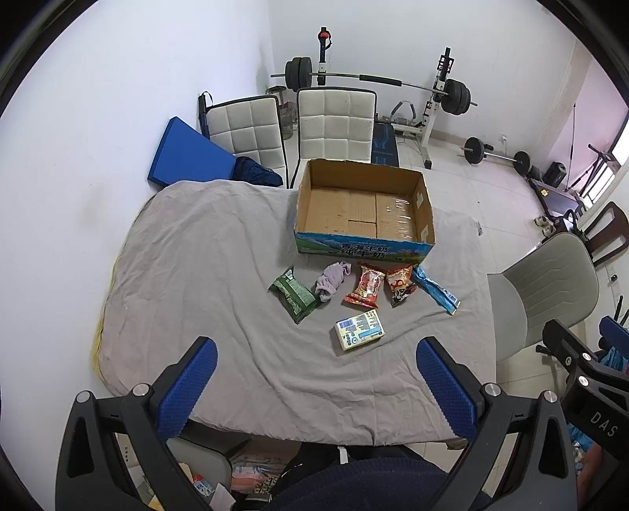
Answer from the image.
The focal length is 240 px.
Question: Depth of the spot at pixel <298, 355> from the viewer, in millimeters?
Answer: Close to 442 millimeters.

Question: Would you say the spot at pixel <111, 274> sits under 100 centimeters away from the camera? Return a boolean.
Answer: True

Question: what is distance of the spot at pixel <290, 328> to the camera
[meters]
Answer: Looks like 0.468 meters.

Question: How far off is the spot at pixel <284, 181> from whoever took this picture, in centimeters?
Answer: It's 101.8 centimeters away.

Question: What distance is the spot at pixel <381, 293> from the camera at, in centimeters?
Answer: Estimated at 49.8 centimeters.

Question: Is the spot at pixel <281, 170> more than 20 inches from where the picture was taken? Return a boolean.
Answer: True

